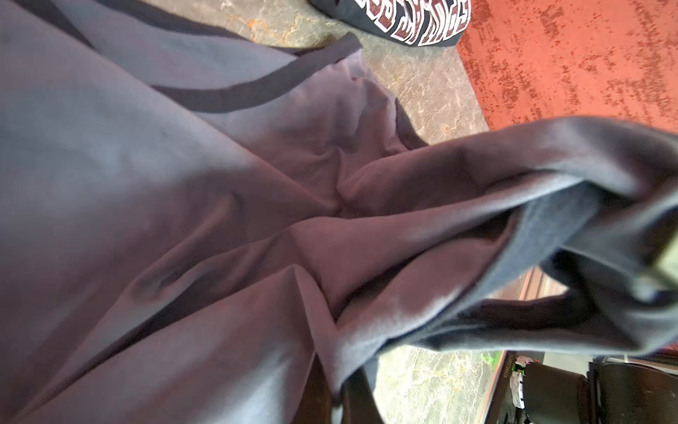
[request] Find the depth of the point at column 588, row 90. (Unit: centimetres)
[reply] 36.7 cm
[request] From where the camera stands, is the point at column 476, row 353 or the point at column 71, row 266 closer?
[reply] the point at column 71, row 266
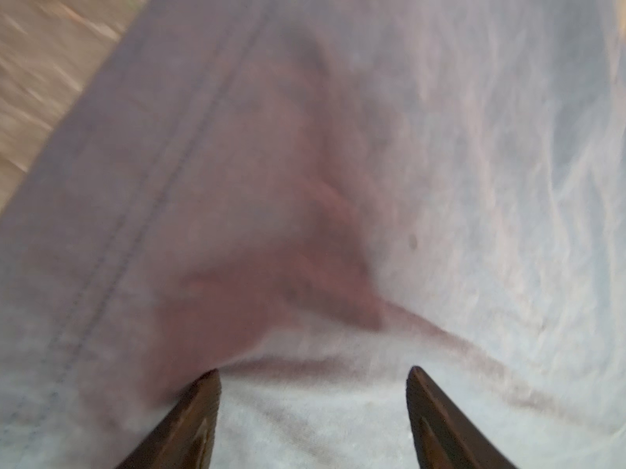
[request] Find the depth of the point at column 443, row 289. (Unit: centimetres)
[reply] 12.6 cm
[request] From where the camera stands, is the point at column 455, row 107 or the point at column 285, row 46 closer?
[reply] the point at column 285, row 46
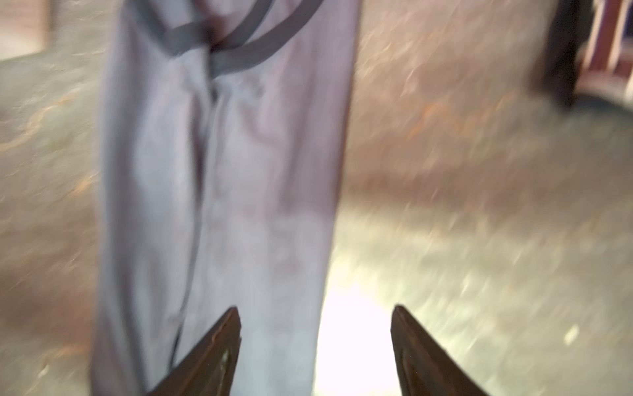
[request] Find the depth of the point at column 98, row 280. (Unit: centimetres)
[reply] 24.4 cm
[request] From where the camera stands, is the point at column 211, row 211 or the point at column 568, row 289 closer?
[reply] the point at column 568, row 289
